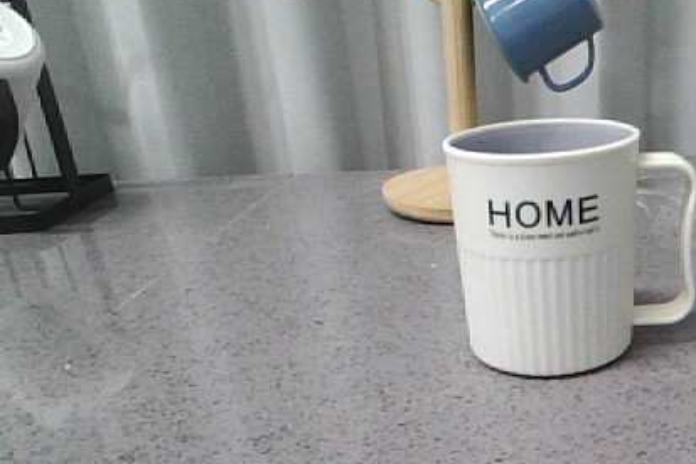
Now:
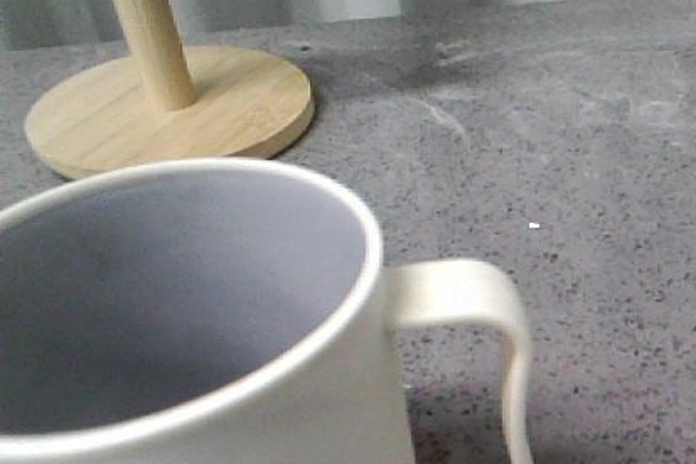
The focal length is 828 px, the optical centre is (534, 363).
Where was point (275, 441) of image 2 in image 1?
[598, 180]
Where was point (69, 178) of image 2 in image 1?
[409, 216]
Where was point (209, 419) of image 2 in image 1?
[582, 158]
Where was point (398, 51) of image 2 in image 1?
hidden
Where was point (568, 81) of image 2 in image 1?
out of view
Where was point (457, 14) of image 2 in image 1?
hidden
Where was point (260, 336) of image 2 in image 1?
hidden
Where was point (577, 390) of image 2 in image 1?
out of view
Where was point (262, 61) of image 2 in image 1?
hidden
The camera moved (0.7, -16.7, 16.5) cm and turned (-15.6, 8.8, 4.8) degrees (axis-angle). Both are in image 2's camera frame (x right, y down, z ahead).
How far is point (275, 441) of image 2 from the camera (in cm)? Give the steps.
Same point in image 1: (598, 180)
Lens distortion: small
Corrected for the turn = (598, 180) rotated by (15.6, -8.8, -4.8) degrees = (442, -79)
Disparity in y = -79 - 441 = -520 px
Pixels from centre = -79 - 363 = -442 px
Depth = (focal length * move down - pixels from centre * move ahead) / disparity = (828 * (-16.7) - (-442) * 16.5) / (-520) = (-13827.6 - (-7293)) / (-520) = -6534.6 / (-520) = 12.6 cm
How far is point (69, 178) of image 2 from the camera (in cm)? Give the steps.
Same point in image 1: (409, 216)
Lens distortion: small
Corrected for the turn = (409, 216) rotated by (15.6, -8.8, -4.8) degrees = (232, -28)
Disparity in y = -28 - 178 = -206 px
Pixels from centre = -28 - 363 = -391 px
Depth = (focal length * move down - pixels from centre * move ahead) / disparity = (828 * (-16.7) - (-391) * 16.5) / (-206) = (-13827.6 - (-6451.5)) / (-206) = -7376.1 / (-206) = 35.8 cm
